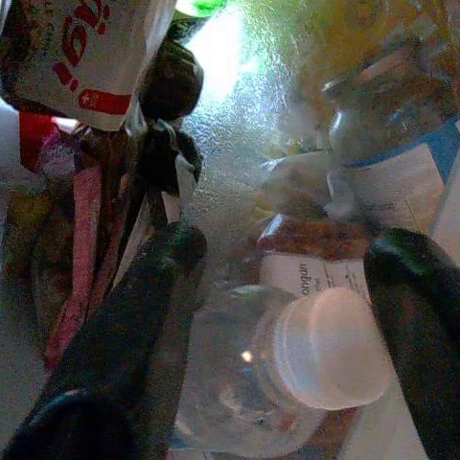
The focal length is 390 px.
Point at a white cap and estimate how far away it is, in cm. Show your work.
Pixel: (332, 361)
Edges: (310, 295), (347, 407)
Size in the image = √((347 − 310)² + (407 − 295)²) = 118 px
Physical size ≈ 2.7 cm
Distance from the camera = focal length × physical size / size in the image = 390 × 2.7 / 118 = 8.9 cm
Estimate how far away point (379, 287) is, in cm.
9.2
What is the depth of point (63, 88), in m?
0.235
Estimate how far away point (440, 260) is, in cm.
7.8
